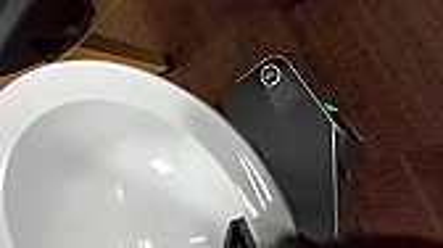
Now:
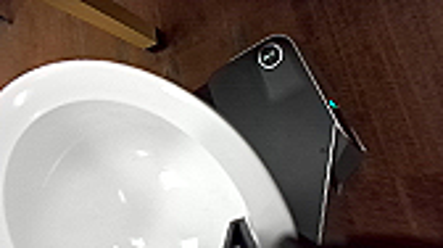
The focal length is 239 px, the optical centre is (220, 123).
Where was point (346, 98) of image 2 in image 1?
[343, 92]
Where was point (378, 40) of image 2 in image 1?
[363, 36]
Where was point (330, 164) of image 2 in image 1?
[335, 159]
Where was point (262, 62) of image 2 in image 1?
[264, 80]
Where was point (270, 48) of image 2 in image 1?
[269, 69]
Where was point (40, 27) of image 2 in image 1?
hidden
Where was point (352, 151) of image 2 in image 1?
[352, 144]
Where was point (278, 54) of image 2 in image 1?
[276, 74]
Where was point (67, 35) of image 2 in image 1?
hidden
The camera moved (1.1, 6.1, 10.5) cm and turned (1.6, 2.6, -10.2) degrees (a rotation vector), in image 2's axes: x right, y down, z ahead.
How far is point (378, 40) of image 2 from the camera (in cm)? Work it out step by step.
Same point in image 1: (363, 36)
Lens distortion: small
Corrected for the turn = (363, 36) rotated by (-1.6, -2.6, 10.2) degrees = (360, 70)
Shift in y = 70 - 40 = 30 px
Pixels from centre = 70 - 123 = -53 px
Depth = (focal length · move down - pixels from centre · move ahead) / shift = (239 · 6.1 - (-53) · 10.5) / 30 = (1457.9 - (-556.5)) / 30 = 2014.4 / 30 = 67.1 cm
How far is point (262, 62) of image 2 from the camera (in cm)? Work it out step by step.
Same point in image 1: (264, 80)
Lens distortion: small
Corrected for the turn = (264, 80) rotated by (-1.6, -2.6, 10.2) degrees = (259, 95)
Shift in y = 95 - 62 = 33 px
Pixels from centre = 95 - 123 = -28 px
Depth = (focal length · move down - pixels from centre · move ahead) / shift = (239 · 6.1 - (-28) · 10.5) / 33 = (1457.9 - (-294)) / 33 = 1751.9 / 33 = 53.1 cm
